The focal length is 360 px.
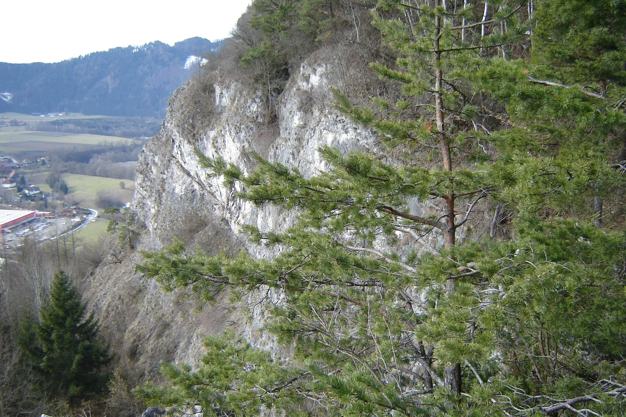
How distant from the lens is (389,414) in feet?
9.19

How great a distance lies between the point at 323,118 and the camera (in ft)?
46.5

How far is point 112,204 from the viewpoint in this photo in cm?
5119

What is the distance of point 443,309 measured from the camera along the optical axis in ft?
10.9

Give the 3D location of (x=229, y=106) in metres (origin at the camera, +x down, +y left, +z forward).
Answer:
(-6.23, 5.10, 22.28)

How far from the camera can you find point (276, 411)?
4246 millimetres

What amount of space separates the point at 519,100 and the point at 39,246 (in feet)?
137

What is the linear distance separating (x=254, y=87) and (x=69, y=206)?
144 feet

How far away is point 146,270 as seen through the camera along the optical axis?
4277 mm

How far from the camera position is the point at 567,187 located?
2.68 meters

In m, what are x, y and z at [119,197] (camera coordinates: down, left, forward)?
(-1.56, 28.17, 53.09)

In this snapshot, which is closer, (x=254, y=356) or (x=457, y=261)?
(x=457, y=261)

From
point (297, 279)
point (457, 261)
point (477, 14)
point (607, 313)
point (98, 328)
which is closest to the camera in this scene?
point (607, 313)

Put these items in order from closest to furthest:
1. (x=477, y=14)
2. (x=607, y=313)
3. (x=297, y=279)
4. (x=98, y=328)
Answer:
(x=607, y=313)
(x=297, y=279)
(x=477, y=14)
(x=98, y=328)

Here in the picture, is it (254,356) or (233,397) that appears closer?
(233,397)

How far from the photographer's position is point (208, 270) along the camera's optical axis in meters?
4.21

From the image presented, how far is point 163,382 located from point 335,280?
16556mm

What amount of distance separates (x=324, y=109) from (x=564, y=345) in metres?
12.3

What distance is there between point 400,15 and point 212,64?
15219 mm

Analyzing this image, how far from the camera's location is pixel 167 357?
18891 millimetres

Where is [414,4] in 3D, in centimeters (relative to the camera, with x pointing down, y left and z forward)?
(-761, -378, 1360)

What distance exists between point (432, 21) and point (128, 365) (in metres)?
21.0

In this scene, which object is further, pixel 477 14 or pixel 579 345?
pixel 477 14
